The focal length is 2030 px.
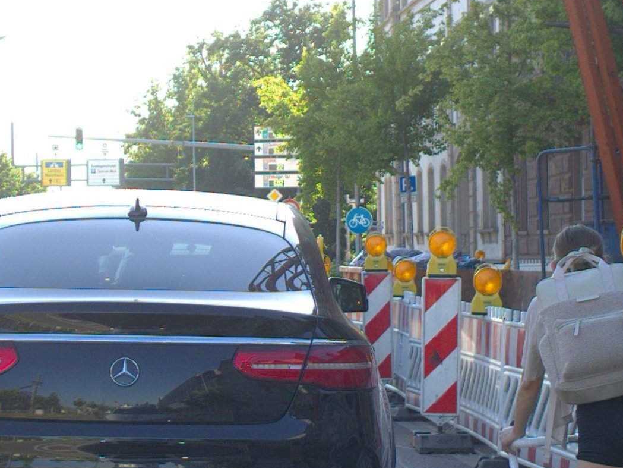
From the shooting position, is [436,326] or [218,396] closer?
[218,396]

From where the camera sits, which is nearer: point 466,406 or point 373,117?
point 466,406

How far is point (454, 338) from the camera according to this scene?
50.4ft

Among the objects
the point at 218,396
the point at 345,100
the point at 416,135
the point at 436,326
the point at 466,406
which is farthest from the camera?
the point at 345,100

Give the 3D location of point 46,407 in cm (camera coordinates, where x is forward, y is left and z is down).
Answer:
(699, 92, 59)

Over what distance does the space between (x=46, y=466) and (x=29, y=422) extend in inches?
6.4

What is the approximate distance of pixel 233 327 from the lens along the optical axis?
23.2 ft

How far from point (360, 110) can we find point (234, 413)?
3729 cm

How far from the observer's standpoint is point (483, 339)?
15473 mm

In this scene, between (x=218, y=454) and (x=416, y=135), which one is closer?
(x=218, y=454)

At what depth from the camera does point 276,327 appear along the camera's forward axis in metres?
7.09

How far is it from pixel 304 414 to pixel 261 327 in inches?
13.2

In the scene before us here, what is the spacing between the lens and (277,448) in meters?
7.10

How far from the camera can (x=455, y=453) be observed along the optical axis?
15018 millimetres

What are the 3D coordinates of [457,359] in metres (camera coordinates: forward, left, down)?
(15.40, -1.10, 0.94)

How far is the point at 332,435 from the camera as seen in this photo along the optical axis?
7125 millimetres

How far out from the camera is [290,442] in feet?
23.2

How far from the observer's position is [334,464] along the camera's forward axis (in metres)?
7.03

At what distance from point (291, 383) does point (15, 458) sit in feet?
3.24

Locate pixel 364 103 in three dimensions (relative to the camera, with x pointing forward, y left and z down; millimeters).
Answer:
(44038, -1140, -2796)

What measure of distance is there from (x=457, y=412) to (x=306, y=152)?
45.0 m

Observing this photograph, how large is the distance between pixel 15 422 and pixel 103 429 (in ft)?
1.00

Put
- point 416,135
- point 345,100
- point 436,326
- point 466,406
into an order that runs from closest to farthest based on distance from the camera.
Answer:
point 466,406, point 436,326, point 416,135, point 345,100
